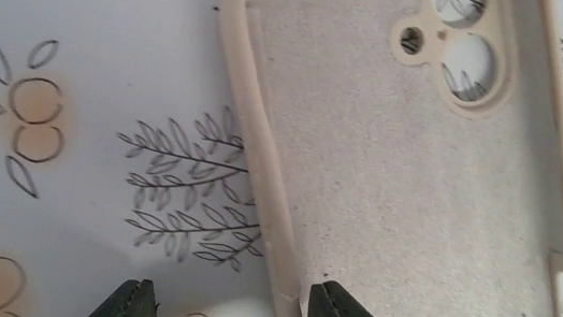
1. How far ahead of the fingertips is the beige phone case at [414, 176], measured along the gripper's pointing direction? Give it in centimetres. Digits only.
2.5
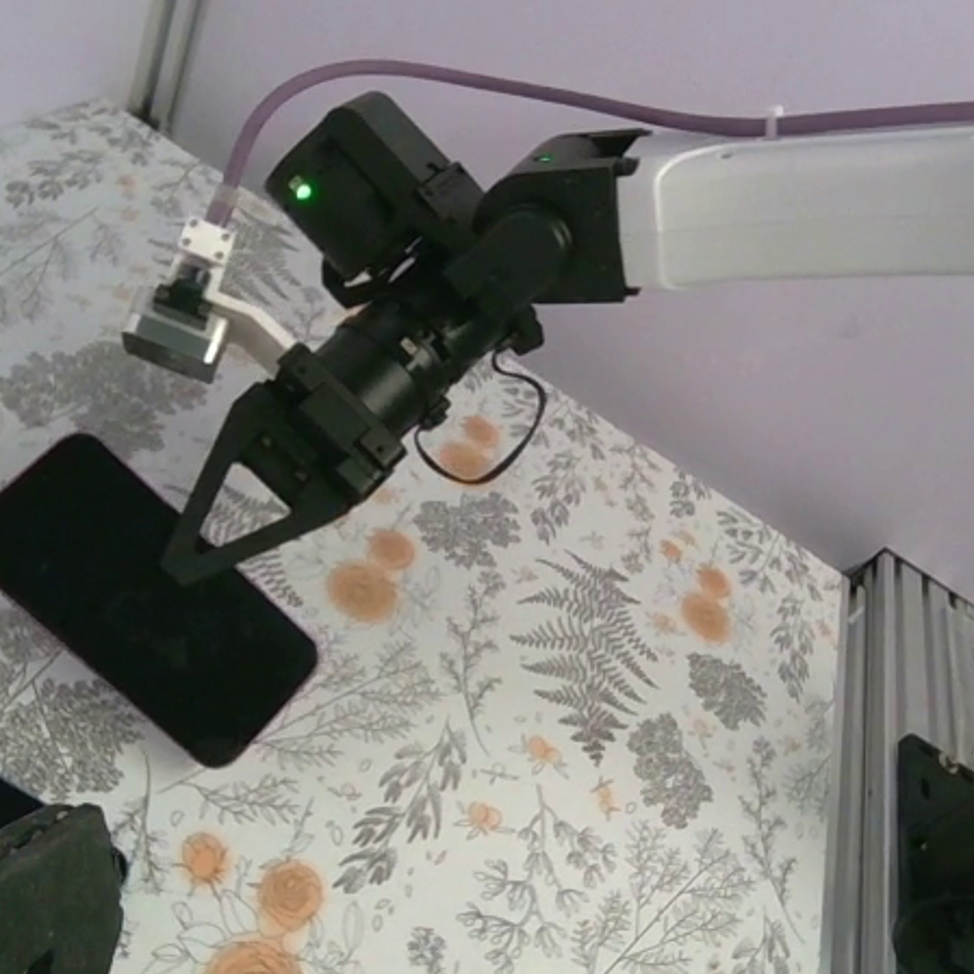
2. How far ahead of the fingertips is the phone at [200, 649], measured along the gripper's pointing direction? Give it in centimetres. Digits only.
27.3
